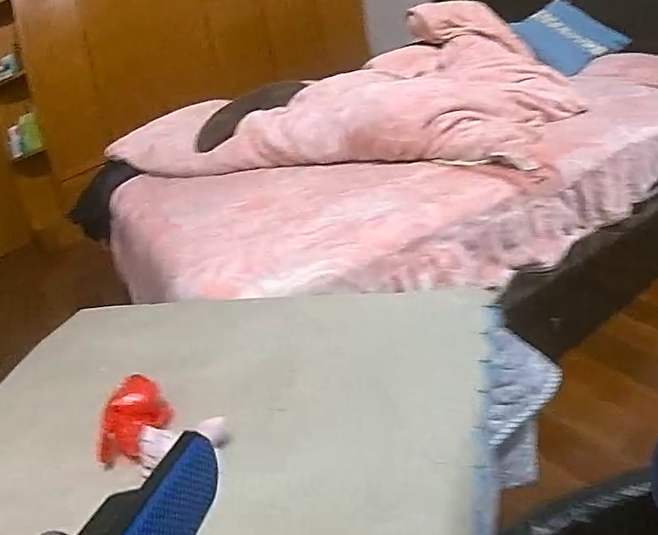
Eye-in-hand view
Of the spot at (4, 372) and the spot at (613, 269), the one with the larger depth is the spot at (4, 372).
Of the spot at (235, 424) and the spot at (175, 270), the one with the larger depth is the spot at (175, 270).
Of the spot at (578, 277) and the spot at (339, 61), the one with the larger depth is the spot at (339, 61).
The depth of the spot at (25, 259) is 3.10 metres.
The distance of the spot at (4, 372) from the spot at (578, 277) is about 2.03 metres.
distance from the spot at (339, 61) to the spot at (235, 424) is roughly 3.55 metres
